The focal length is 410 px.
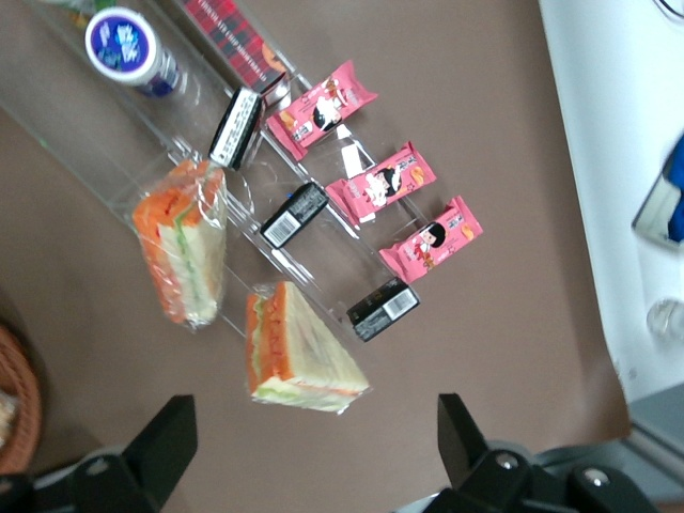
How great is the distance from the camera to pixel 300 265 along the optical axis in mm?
553

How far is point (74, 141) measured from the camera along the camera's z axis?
1.605 ft

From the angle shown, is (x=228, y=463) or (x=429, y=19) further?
(x=228, y=463)

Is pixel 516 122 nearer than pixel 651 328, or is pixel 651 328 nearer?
pixel 516 122

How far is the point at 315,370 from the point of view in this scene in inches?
12.97

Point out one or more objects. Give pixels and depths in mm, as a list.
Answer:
- sandwich [298,355]: 319 mm

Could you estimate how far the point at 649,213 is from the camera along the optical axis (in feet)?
2.044

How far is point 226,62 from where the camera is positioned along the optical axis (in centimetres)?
40.7

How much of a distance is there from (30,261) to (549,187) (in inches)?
27.48

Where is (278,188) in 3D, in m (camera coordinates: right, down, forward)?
(-0.088, -0.089, 0.534)

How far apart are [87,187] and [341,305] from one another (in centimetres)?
35.2

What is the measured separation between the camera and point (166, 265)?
12.24 inches

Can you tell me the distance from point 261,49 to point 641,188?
58.0cm

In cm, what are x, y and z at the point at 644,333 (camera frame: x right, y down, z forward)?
(47.9, 12.3, 65.4)

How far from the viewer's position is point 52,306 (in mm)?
514

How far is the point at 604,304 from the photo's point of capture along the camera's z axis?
63.5 centimetres

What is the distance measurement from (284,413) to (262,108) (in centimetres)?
40.9

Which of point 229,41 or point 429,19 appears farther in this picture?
point 429,19
